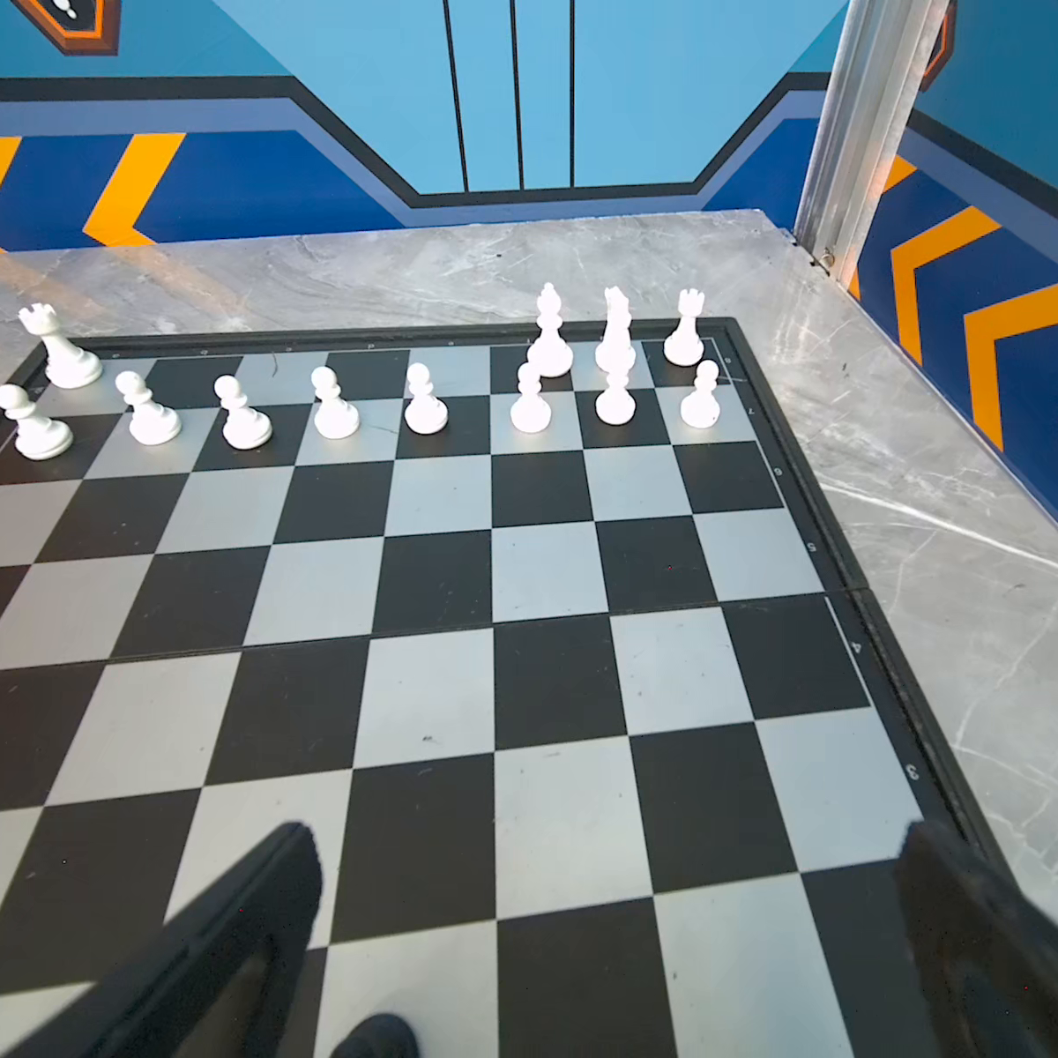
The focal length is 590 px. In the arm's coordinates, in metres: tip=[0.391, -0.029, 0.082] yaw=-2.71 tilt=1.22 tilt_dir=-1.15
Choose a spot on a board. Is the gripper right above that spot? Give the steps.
Board: at (540, 659)
Going straight down, the gripper lands at: (590, 934)
Gap right in the picture ≈ -0.016 m
Gap up in the picture ≈ 0.066 m
Picture right, in the arm's axes = (cos(yaw), sin(yaw)) = (cos(-2.71), sin(-2.71)) = (-0.908, -0.418)
Picture up, in the arm's axes = (-sin(yaw), cos(yaw)) = (0.418, -0.908)
Move = gap right × picture right + gap up × picture up = -0.016 × (-0.908, -0.418) + 0.066 × (0.418, -0.908) = (0.042, -0.053) m
Goal = tip + move = (0.391, -0.029) + (0.042, -0.053) = (0.433, -0.082) m
Length of the move = √(0.042² + (-0.053)²) = 0.068 m
Lined up (within 0.02 m)? 0.068 ≥ 0.02, so no
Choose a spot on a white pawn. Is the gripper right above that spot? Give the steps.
White pawn: at (40, 435)
Going straight down, the gripper lands at: (590, 934)
Gap right in the picture ≈ -0.203 m
Gap up in the picture ≈ 0.142 m
Picture right, in the arm's axes = (cos(yaw), sin(yaw)) = (cos(-2.71), sin(-2.71)) = (-0.908, -0.418)
Picture up, in the arm's axes = (-sin(yaw), cos(yaw)) = (0.418, -0.908)
Move = gap right × picture right + gap up × picture up = -0.203 × (-0.908, -0.418) + 0.142 × (0.418, -0.908) = (0.244, -0.044) m
Goal = tip + move = (0.391, -0.029) + (0.244, -0.044) = (0.635, -0.073) m
Length of the move = √(0.244² + (-0.044)²) = 0.248 m
Lined up (within 0.02 m)? 0.248 ≥ 0.02, so no
